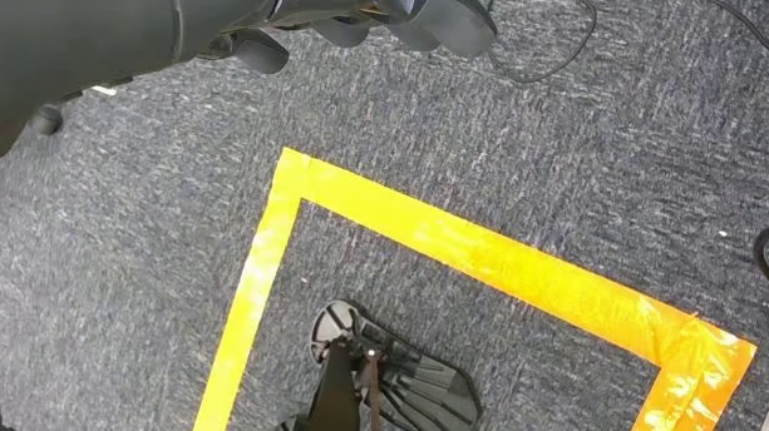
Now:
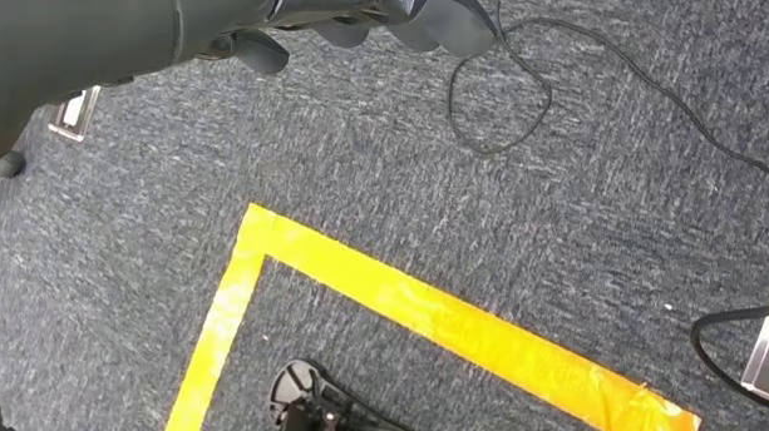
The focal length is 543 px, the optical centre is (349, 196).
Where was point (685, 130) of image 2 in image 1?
[744, 46]
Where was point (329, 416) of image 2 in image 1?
[370, 352]
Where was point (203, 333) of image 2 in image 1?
[243, 278]
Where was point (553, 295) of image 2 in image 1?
[599, 226]
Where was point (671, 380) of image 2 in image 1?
[725, 308]
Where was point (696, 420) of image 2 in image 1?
[752, 348]
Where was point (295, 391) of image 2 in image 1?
[335, 330]
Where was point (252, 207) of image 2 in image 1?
[286, 151]
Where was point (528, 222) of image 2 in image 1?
[572, 152]
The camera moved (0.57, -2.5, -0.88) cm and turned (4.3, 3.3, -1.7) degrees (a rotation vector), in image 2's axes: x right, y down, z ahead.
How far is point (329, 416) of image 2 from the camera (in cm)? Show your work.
Same point in image 1: (370, 352)
Lens distortion: small
Corrected for the turn = (370, 352) rotated by (-4.3, -3.3, 1.7) degrees = (333, 397)
Shift in y = 397 - 416 = -19 px
Pixels from centre = 397 - 196 = 201 px
Depth = (focal length × move down - pixels from centre × move ahead) / shift = (543 × (-2.5) - 201 × (-0.88)) / (-19) = (-1357.5 - (-176.88)) / (-19) = -1180.62 / (-19) = 62.1 cm
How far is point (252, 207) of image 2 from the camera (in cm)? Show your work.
Same point in image 1: (286, 151)
Lens distortion: small
Corrected for the turn = (286, 151) rotated by (-4.3, -3.3, 1.7) degrees = (255, 189)
Shift in y = 189 - 207 = -18 px
Pixels from centre = 189 - 196 = -7 px
Depth = (focal length × move down - pixels from centre × move ahead) / shift = (543 × (-2.5) - (-7) × (-0.88)) / (-18) = (-1357.5 - 6.16) / (-18) = -1363.66 / (-18) = 75.8 cm
